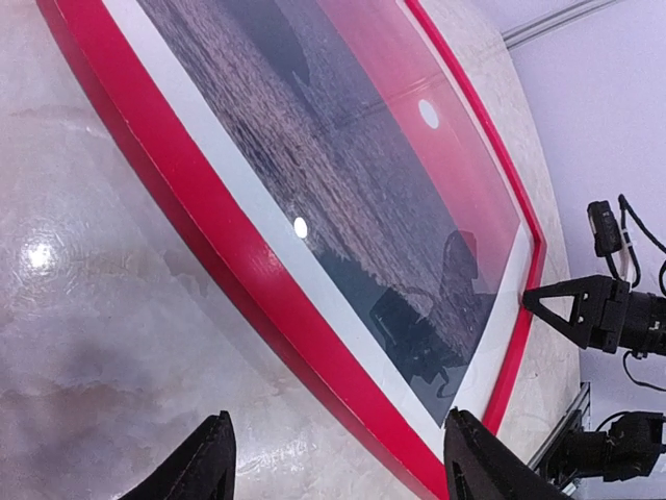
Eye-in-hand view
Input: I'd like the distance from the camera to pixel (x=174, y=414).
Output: 0.127m
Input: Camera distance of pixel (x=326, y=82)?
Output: 0.219m
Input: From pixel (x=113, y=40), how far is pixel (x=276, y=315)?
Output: 0.143m
